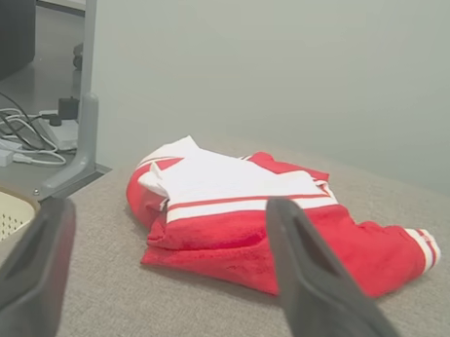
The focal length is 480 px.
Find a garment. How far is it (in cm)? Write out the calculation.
Location: (198, 191)
Endpoints: (126, 190), (435, 263)
Span in pixels = sqrt((435 - 126)^2 + (263 - 190)^2) = 318 px
True span ≈ 22.9 cm
Depth = focal length * true span / span in pixels = 480 * 22.9 / 318 = 34.6 cm
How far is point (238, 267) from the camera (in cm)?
29.5
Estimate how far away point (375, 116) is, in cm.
78.9
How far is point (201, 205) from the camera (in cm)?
31.6
